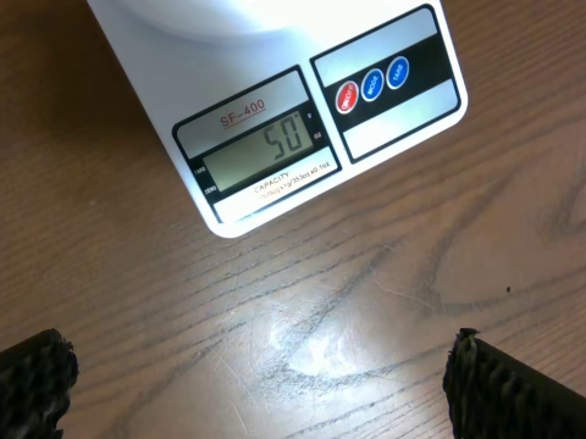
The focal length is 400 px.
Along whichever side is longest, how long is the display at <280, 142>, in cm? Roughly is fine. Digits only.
5
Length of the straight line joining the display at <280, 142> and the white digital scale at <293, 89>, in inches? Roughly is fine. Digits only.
1
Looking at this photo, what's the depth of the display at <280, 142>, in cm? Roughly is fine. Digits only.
19
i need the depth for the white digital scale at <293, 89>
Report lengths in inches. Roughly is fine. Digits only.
7
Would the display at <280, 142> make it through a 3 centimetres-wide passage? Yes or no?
Yes
